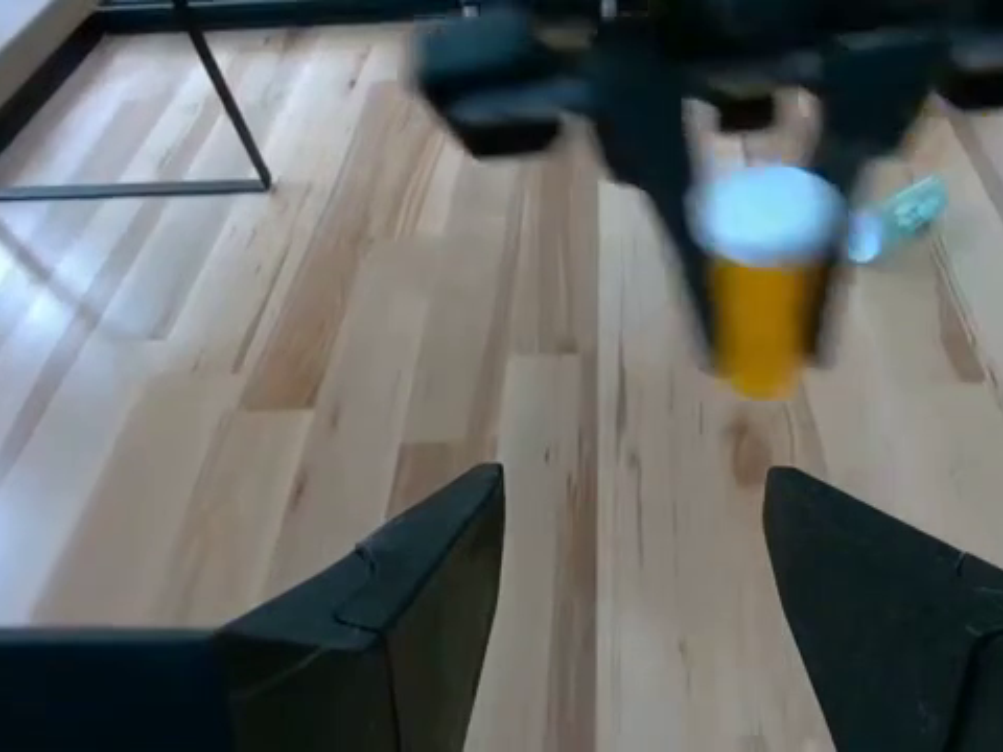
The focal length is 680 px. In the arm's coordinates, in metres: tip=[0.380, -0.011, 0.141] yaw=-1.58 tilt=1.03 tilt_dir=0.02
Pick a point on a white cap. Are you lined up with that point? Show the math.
White cap: pixel (763, 212)
Spot straight below the gripper: (645, 722)
Offset right in the picture ≈ 0.027 m
Offset up in the picture ≈ 0.061 m
Picture right, in the arm's axes = (cos(yaw), sin(yaw)) = (cos(-1.58), sin(-1.58)) = (-0.009, -1.000)
Picture up, in the arm's axes = (-sin(yaw), cos(yaw)) = (1.000, -0.009)
Move = offset right × picture right + offset up × picture up = 0.027 × (-0.009, -1.000) + 0.061 × (1.000, -0.009) = (0.061, -0.028) m
Goal = tip + move = (0.380, -0.011) + (0.061, -0.028) = (0.441, -0.039) m
Length of the move = √(0.061² + (-0.028)²) = 0.067 m
Lined up (within 0.02 m)? 0.067 ≥ 0.02, so no
